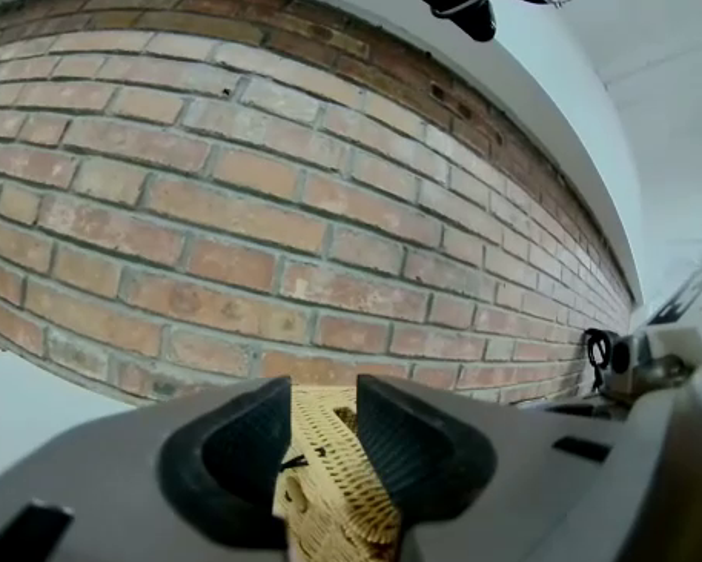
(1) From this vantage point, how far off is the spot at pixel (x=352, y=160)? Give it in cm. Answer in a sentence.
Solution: The image puts the spot at pixel (x=352, y=160) at a depth of 30.2 centimetres.
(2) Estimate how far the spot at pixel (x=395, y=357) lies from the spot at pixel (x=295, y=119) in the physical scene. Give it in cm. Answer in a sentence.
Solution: The spot at pixel (x=295, y=119) and the spot at pixel (x=395, y=357) sit about 37.3 centimetres from each other.
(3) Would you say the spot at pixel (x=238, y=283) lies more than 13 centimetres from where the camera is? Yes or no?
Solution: yes
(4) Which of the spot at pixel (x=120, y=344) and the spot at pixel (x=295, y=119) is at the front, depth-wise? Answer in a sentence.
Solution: Between the spot at pixel (x=120, y=344) and the spot at pixel (x=295, y=119), the lens is nearest to the spot at pixel (x=120, y=344).
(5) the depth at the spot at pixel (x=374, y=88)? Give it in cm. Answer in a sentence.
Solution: The distance between the camera and the spot at pixel (x=374, y=88) comes out to 30.8 centimetres.
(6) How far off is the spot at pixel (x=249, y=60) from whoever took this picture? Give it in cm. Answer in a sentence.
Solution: The z-distance from the camera to the spot at pixel (x=249, y=60) is 22.9 centimetres.
